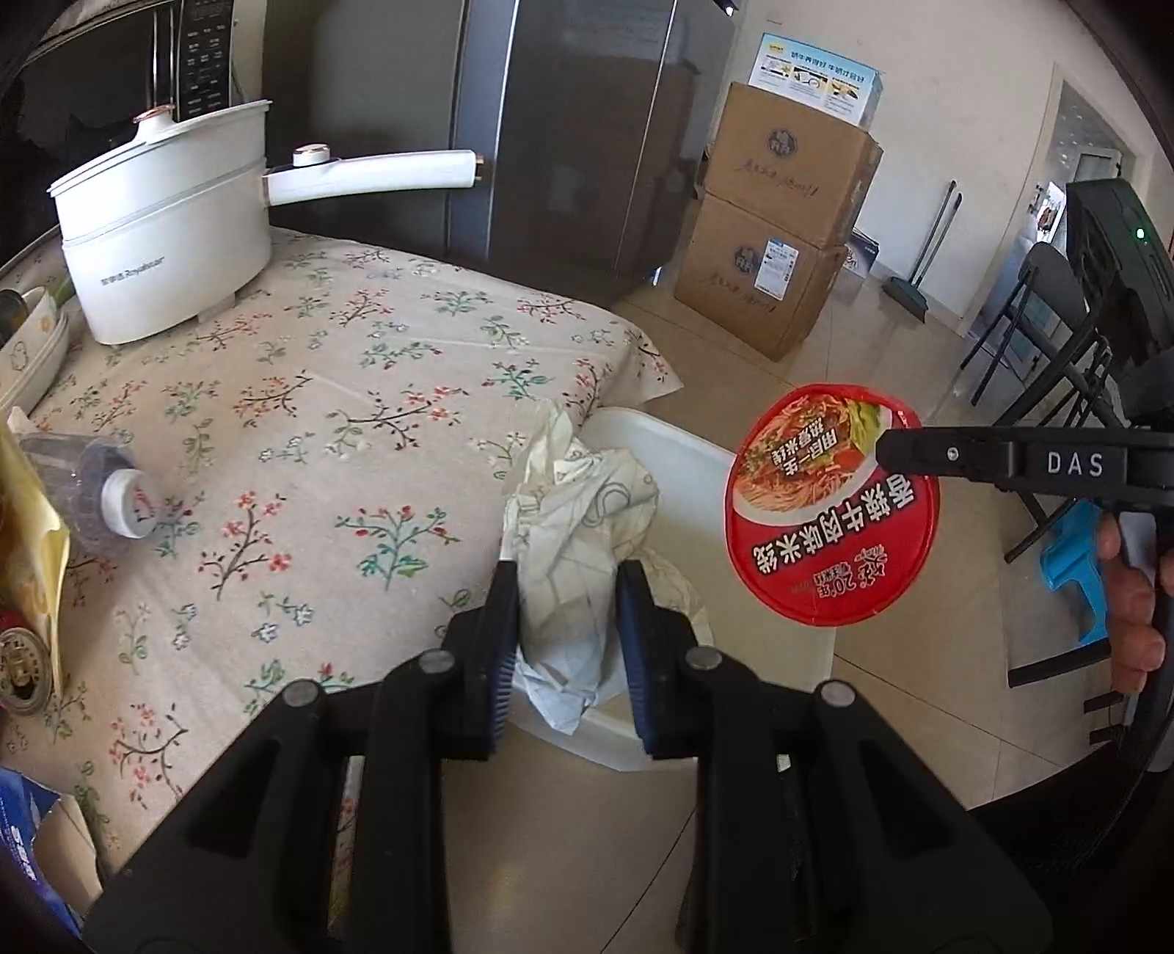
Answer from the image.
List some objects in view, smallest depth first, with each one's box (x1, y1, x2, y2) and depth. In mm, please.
white plastic bin: [510, 408, 836, 771], 350 mm
brown cardboard box: [706, 84, 882, 249], 699 mm
brown cardboard box: [674, 194, 847, 360], 904 mm

